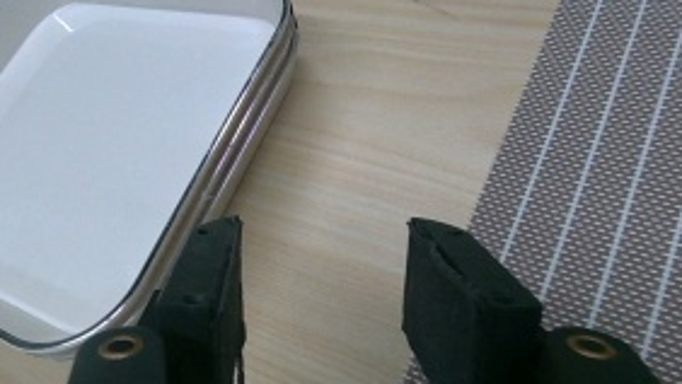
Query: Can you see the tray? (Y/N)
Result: Y
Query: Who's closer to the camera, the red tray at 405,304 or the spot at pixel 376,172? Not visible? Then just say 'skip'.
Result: skip
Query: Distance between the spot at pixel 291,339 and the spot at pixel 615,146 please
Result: ~11.3 cm
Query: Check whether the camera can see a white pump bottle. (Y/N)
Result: N
